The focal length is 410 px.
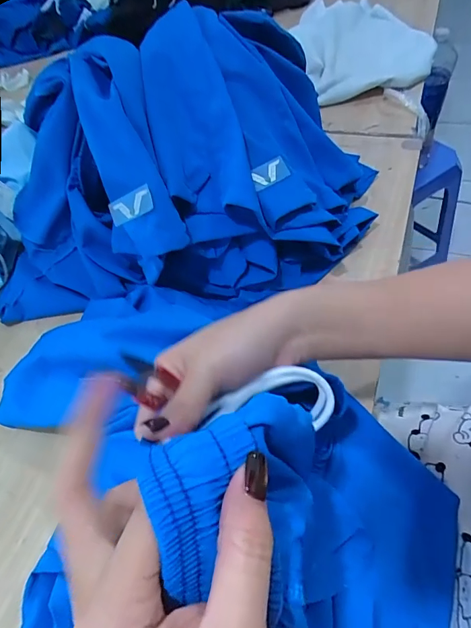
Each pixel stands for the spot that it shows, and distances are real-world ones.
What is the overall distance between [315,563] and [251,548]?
17.8 centimetres

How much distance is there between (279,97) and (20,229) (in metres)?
0.344

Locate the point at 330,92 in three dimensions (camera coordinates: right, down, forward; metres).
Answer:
(0.159, -0.370, 0.681)

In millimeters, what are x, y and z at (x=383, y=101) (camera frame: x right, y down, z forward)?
(240, -346, 664)

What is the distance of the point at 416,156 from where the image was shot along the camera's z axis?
600 mm

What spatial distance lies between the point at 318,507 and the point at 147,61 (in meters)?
0.454

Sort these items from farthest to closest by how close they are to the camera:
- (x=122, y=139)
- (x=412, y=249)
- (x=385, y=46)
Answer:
(x=412, y=249) > (x=385, y=46) > (x=122, y=139)

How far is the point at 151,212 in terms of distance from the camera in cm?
39.3

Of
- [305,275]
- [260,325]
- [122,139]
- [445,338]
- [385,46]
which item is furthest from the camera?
[385,46]

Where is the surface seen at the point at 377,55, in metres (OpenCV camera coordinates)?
(0.277, -0.505, 0.795)

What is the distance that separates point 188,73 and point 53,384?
34.6 cm

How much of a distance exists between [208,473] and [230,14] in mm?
487

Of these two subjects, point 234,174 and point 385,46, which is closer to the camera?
point 234,174

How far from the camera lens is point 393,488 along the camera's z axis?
342mm

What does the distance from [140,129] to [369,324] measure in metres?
0.292

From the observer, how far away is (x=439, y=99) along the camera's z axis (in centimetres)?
88.8

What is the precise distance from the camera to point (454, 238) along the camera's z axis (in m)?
1.480

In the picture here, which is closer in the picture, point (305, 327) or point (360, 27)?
point (305, 327)

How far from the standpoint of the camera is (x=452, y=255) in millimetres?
1480

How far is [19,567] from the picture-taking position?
362mm

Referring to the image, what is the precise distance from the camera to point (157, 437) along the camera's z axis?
0.227m

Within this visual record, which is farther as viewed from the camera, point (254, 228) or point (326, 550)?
point (254, 228)

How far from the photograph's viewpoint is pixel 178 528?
0.149 metres
